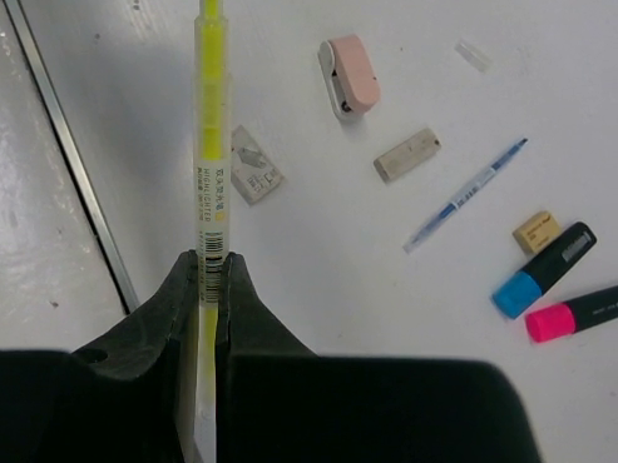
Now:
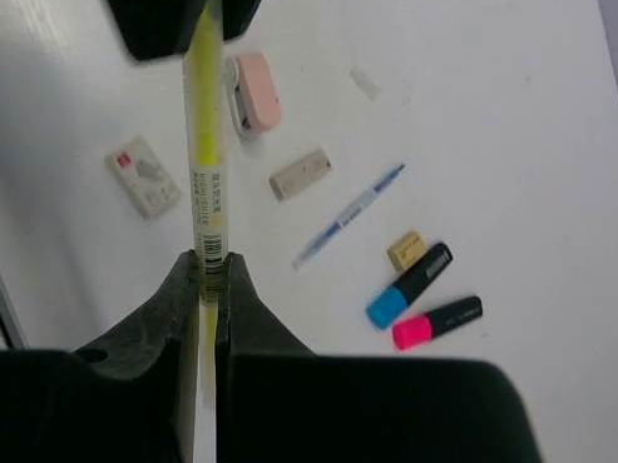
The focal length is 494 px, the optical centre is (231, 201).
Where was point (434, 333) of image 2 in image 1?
[578, 324]
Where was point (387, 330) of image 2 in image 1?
[519, 320]
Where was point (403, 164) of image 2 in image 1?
[524, 138]
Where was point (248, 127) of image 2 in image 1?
[348, 110]
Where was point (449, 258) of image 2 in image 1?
[591, 240]
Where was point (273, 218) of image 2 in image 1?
[380, 200]
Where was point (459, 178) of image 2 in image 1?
[598, 150]
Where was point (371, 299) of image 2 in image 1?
[497, 285]
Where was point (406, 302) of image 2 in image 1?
[540, 288]
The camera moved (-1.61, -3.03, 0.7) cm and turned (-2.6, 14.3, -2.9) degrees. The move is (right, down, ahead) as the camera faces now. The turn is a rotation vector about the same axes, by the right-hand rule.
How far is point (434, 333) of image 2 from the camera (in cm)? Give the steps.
In image 1: (578, 324)
Lens distortion: small
Without the rotation = (578, 324) rotated by (2.6, -14.3, 2.9) degrees = (411, 299)
Disparity in y = 299 − 333 = -34 px
Pixels from centre = 299 − 201 = 98 px
Depth = (focal length × move down − pixels from centre × move ahead) ÷ disparity = (494 × (-3.03) − 98 × 0.7) ÷ (-34) = (-1496.82 − 68.6) ÷ (-34) = -1565.42 ÷ (-34) = 46.0 cm
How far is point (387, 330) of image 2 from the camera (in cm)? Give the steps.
In image 1: (519, 320)
Lens distortion: small
Without the rotation = (519, 320) rotated by (2.6, -14.3, 2.9) degrees = (365, 296)
Disparity in y = 296 − 330 = -34 px
Pixels from centre = 296 − 201 = 95 px
Depth = (focal length × move down − pixels from centre × move ahead) ÷ disparity = (494 × (-3.03) − 95 × 0.7) ÷ (-34) = (-1496.82 − 66.5) ÷ (-34) = -1563.32 ÷ (-34) = 46.0 cm
